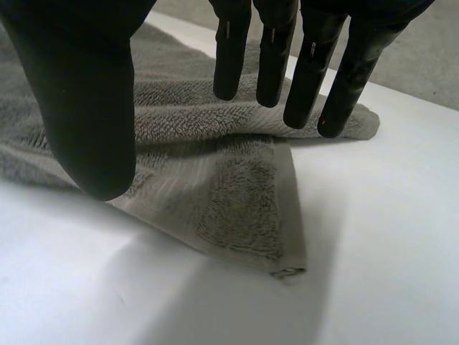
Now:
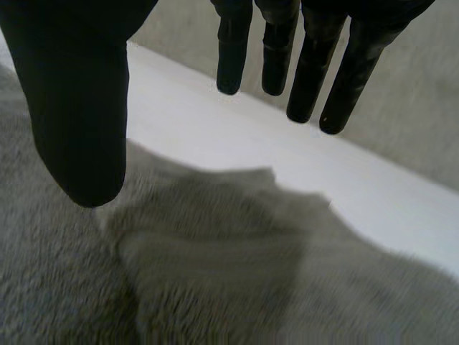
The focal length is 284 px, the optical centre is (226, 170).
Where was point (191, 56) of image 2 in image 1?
[200, 13]
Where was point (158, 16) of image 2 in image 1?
out of view
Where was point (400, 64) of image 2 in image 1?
out of view
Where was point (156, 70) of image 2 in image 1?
[169, 30]
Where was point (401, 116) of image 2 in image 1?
[399, 42]
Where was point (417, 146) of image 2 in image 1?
[417, 69]
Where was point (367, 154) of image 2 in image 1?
[369, 84]
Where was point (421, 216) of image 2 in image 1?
[414, 130]
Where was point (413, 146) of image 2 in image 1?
[413, 70]
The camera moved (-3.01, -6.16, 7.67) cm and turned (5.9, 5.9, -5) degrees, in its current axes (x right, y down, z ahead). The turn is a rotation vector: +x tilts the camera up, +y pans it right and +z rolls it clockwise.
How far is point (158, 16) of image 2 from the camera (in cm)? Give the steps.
Match in image 1: out of view, so can't triangulate
Depth by eye ≈ 69.4 cm
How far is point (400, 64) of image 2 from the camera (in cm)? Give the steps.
Match in image 1: out of view, so can't triangulate
Depth by eye ≈ 50.4 cm
